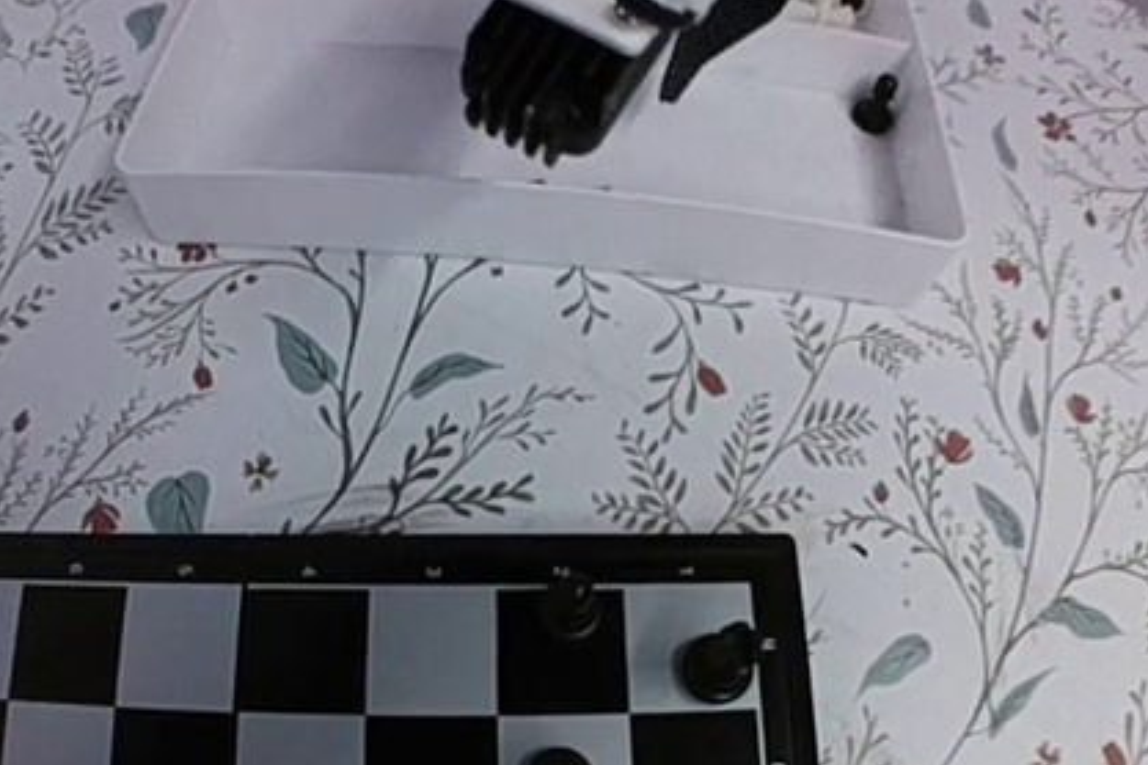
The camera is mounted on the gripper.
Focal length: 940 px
estimated width of the black pawn at pixel [717, 661] (centimeters): 2
the white tray at pixel [301, 111] camera distance (centimeters): 30
